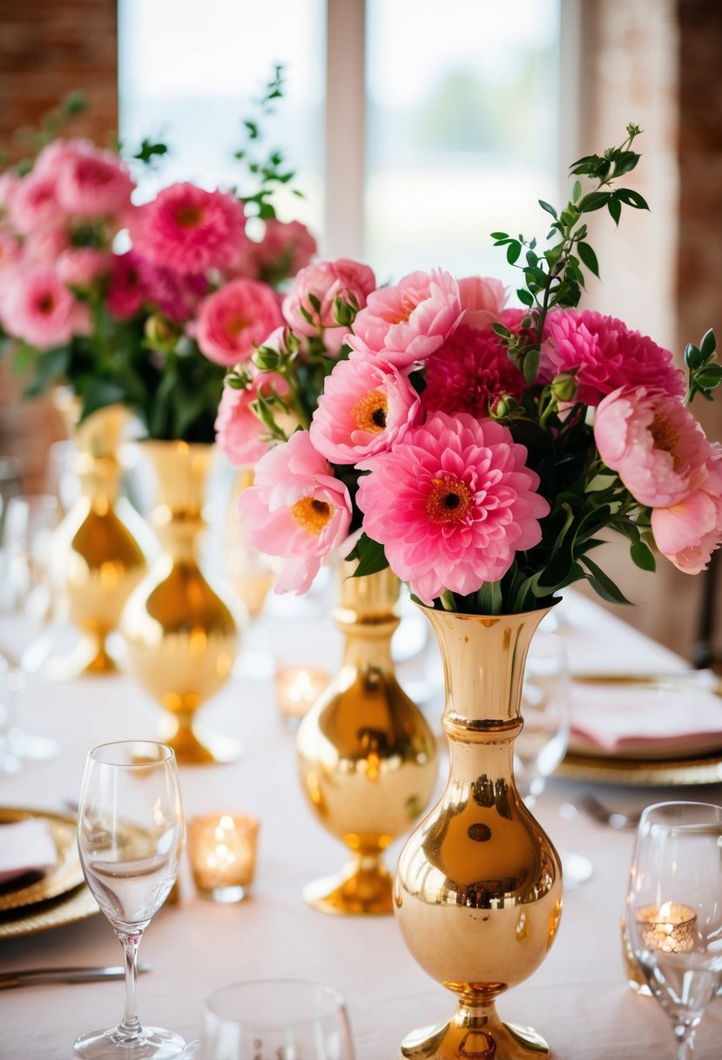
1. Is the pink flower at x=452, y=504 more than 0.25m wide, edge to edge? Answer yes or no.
No.
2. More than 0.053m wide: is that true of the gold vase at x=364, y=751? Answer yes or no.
Yes.
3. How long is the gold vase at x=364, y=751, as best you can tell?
Approximately 0.28m.
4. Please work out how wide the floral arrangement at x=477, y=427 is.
Approximately 0.32m.
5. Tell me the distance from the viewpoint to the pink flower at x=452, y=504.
Approximately 1.23m.
